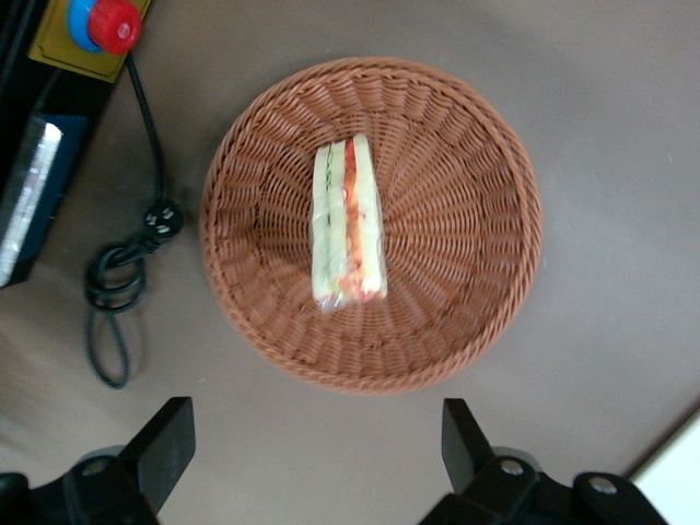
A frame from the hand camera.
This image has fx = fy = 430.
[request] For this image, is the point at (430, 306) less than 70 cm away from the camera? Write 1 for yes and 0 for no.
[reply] 1
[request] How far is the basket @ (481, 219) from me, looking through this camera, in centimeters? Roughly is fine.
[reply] 39 cm.
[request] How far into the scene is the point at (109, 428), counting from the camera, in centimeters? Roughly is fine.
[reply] 49 cm.
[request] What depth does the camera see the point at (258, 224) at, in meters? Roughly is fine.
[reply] 0.41 m.
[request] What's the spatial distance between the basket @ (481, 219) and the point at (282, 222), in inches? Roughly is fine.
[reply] 7 in.
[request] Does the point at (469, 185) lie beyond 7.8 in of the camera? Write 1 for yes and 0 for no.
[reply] 1
